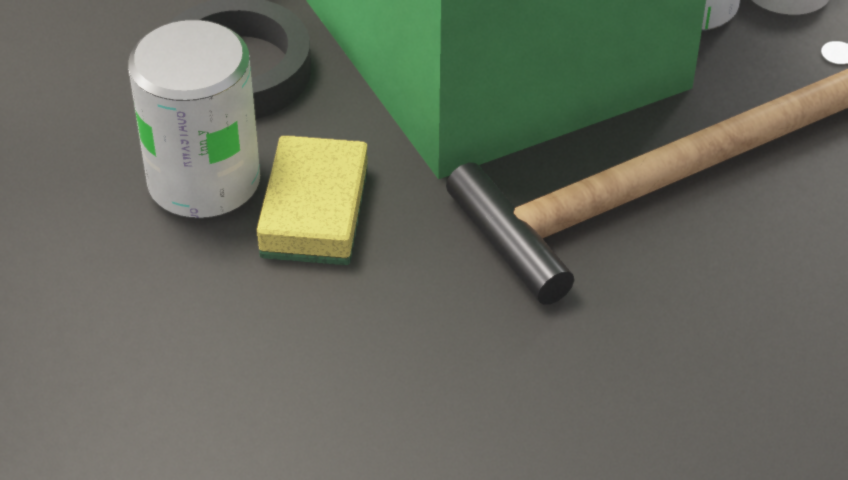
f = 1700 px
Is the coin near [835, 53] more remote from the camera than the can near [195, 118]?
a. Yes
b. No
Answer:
a
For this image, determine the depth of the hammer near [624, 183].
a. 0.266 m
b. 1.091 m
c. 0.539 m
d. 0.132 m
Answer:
b
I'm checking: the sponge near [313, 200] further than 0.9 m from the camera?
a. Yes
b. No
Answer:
a
